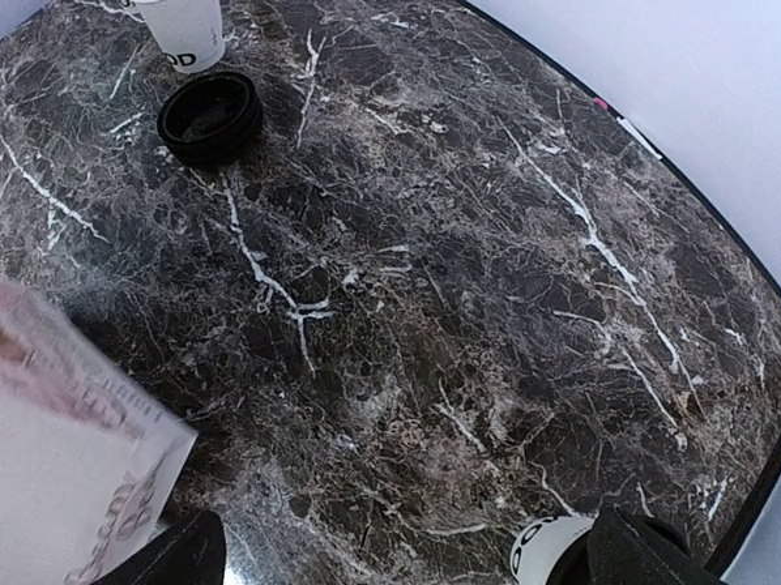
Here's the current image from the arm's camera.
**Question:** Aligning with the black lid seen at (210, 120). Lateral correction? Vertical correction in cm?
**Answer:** Left 16.8 centimetres, up 9.3 centimetres

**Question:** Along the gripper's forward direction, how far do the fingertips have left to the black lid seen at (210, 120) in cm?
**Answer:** About 31.0 centimetres

